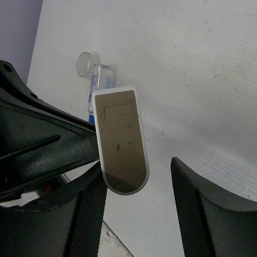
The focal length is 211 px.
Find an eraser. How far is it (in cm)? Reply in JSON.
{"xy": [123, 139], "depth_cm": 12.0}
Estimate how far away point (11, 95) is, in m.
0.144
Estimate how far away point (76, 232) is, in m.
0.075
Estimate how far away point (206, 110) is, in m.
0.267
